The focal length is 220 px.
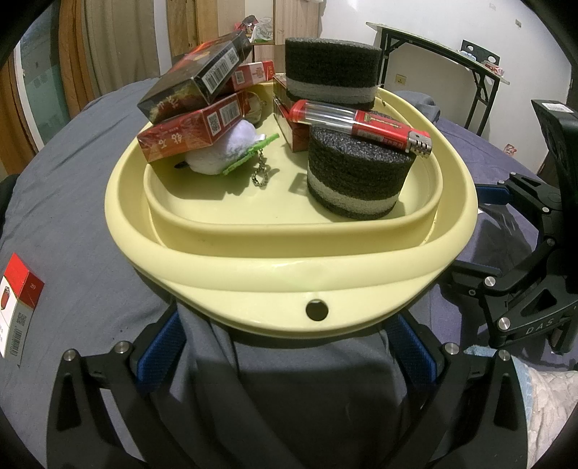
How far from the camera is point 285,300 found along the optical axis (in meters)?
0.070

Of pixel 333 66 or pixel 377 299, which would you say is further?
pixel 333 66

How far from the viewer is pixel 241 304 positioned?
0.069 meters

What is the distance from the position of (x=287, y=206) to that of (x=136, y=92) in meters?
0.455

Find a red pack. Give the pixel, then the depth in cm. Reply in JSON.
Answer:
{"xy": [192, 131], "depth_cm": 10.8}

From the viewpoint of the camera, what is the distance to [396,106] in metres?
0.176

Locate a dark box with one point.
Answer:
[194, 89]

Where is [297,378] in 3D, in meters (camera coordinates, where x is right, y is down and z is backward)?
(0.005, 0.066, -0.088)

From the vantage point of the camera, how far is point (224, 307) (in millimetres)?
69

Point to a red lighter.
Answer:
[365,124]

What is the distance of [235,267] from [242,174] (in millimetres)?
106

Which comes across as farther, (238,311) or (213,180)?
(213,180)

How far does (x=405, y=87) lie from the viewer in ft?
4.320

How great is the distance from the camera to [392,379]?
80 mm

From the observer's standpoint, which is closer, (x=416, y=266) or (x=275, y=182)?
(x=416, y=266)

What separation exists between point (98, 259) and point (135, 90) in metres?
0.435

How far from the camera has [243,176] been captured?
15.9cm

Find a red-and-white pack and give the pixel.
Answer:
[18, 310]

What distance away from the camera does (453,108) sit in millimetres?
1204

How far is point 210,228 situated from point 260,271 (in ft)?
0.104

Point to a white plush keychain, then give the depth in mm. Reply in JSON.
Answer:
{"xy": [221, 152], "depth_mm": 131}

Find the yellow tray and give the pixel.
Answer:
(289, 259)

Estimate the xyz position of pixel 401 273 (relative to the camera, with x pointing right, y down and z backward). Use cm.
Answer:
(4.2, 1.4, -7.3)
